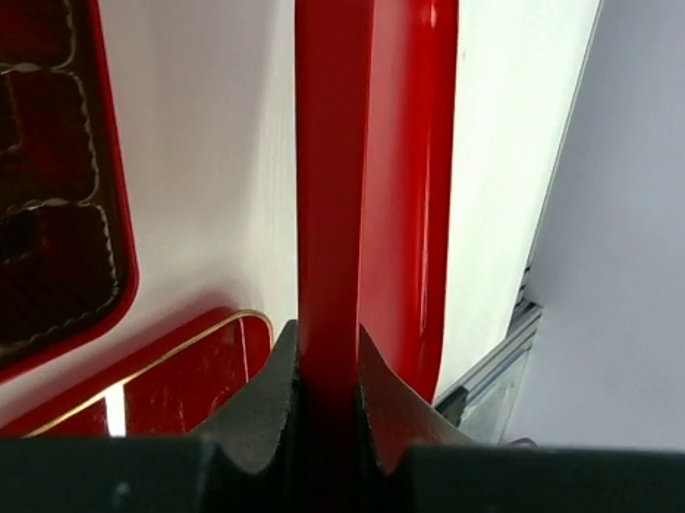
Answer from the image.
Input: The spot at 653,302 to the spot at 431,31, how far?
(1) 62.4 cm
(2) 102.2 cm
Output: 1
Input: Say which is nearer to the lens: the spot at 429,75 or the spot at 668,285.
(1) the spot at 668,285
(2) the spot at 429,75
Output: 2
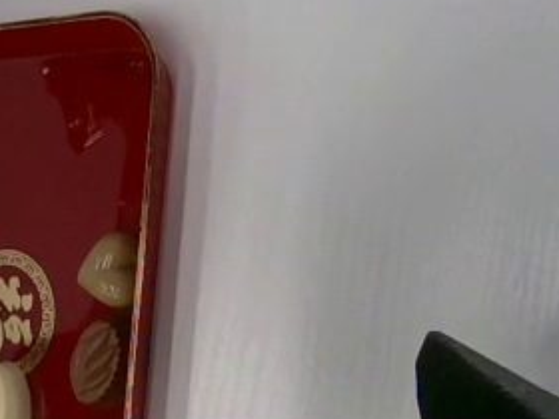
Input: The spot at 426,288 to the spot at 544,32, how far?
(1) 3.4 cm
(2) 8.4 cm
(3) 5.4 cm
Output: 2
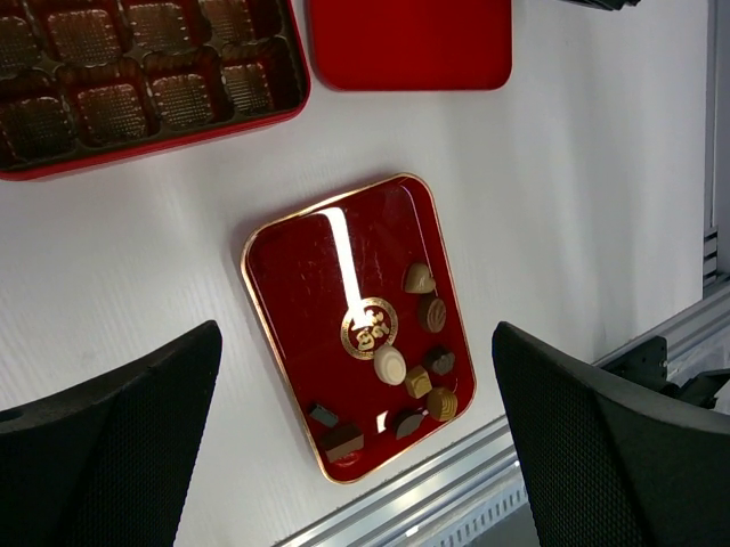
Input: The spot at 38,465 to the spot at 92,274, how far?
(1) 26.4 cm
(2) 43.6 cm
Output: 1
